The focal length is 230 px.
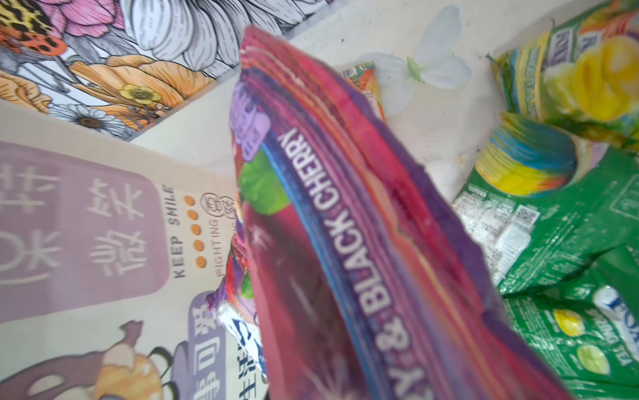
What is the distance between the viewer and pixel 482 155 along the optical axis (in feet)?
0.626

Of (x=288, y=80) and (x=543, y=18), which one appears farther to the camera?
(x=543, y=18)

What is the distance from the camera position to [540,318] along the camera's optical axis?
150 mm

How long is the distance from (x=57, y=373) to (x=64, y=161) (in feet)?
0.289

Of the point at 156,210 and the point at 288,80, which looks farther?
the point at 156,210

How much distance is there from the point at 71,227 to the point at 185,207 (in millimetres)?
64

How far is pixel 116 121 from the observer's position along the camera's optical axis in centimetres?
50.0

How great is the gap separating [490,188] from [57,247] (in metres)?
0.259

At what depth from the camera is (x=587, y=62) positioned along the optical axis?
165mm

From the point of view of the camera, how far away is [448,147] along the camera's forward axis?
231 mm

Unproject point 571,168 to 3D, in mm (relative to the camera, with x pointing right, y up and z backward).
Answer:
(155, 18, -147)

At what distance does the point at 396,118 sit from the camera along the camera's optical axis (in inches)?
10.10

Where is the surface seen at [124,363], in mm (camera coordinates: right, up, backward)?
(-92, -71, -101)

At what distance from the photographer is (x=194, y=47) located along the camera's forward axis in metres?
0.362

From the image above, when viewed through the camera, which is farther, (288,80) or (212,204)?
(212,204)

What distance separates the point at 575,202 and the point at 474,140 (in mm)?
93

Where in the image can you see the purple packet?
(346, 243)

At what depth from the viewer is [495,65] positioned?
0.215 meters
